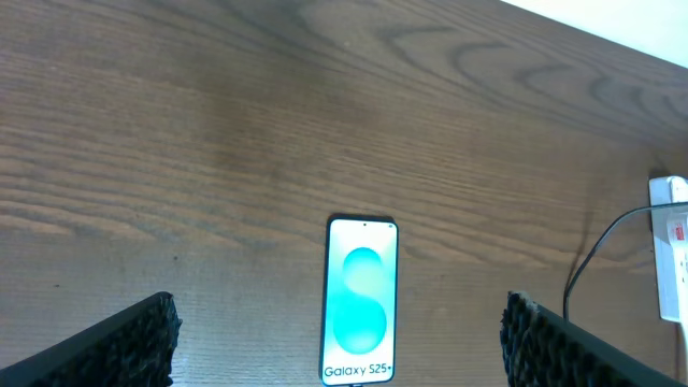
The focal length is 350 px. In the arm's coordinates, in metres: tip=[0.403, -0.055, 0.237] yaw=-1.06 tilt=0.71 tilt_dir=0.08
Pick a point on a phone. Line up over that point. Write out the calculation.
Phone: at (362, 301)
Going straight down, the gripper lands at: (255, 274)
Gap right in the image ≈ 0.103 m
Gap up in the image ≈ -0.027 m
Image right, in the arm's axes = (cos(yaw), sin(yaw)) = (cos(-1.06), sin(-1.06)) = (0.489, -0.872)
Image up, in the arm's axes = (-sin(yaw), cos(yaw)) = (0.872, 0.489)
Move = gap right * image right + gap up * image up = 0.103 * (0.489, -0.872) + (-0.027) * (0.872, 0.489) = (0.027, -0.103) m
Target = tip + move = (0.403, -0.055) + (0.027, -0.103) = (0.430, -0.158) m
Distance to move = sqrt(0.027^2 + (-0.103)^2) = 0.106 m
Lined up to begin with (within 0.02 m)? 0.106 >= 0.02, so no
